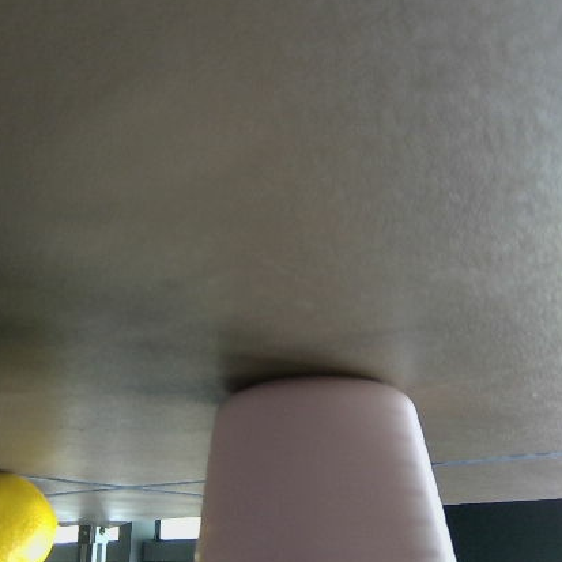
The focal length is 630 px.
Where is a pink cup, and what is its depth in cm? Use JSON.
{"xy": [323, 493], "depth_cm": 14.1}
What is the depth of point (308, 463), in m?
0.15
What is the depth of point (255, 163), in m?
0.08
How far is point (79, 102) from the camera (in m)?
0.07
